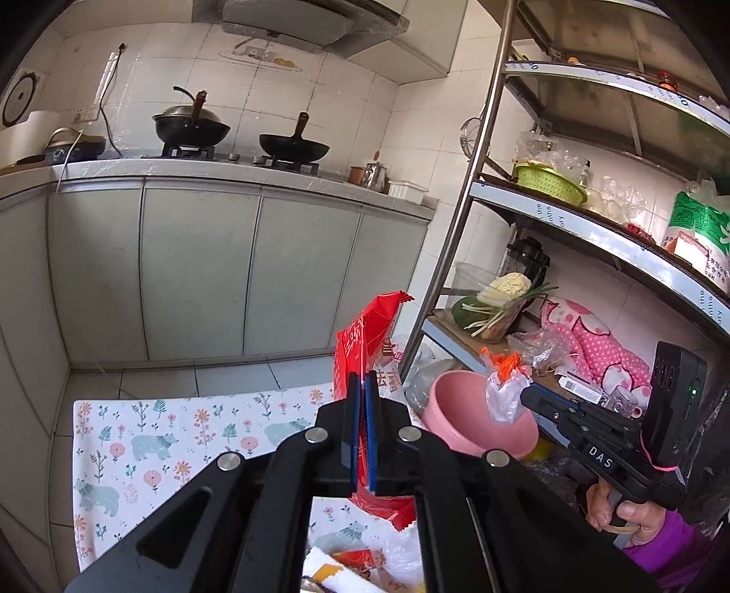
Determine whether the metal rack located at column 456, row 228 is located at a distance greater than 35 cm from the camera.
Yes.
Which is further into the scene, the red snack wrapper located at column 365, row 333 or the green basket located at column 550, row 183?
I think the green basket.
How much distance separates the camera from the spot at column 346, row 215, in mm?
Depth: 1020 mm.
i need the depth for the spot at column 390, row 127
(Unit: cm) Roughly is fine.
144 cm, roughly.
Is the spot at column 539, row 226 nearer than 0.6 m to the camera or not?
No.
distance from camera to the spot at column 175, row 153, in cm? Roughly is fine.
78 cm, roughly.
